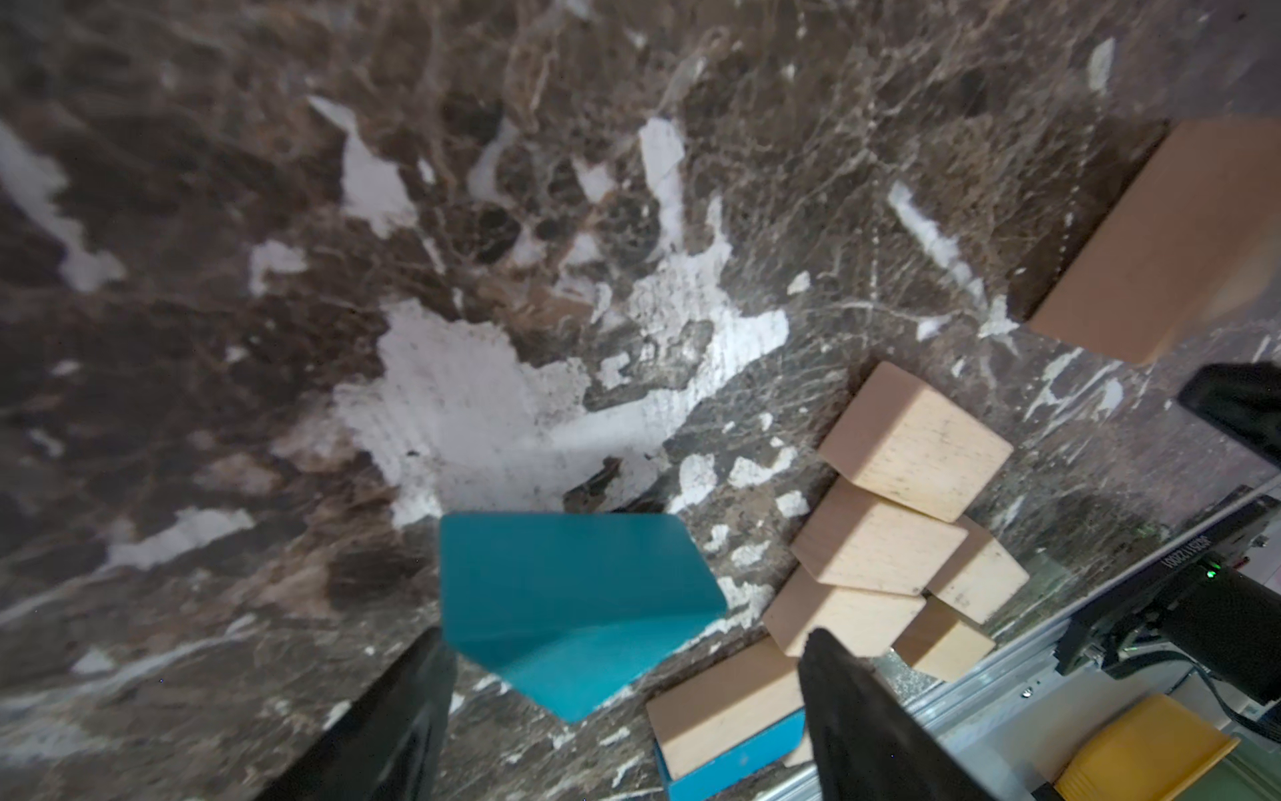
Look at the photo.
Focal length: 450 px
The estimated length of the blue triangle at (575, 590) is 0.054 meters.
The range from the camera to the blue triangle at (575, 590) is 0.086 meters.
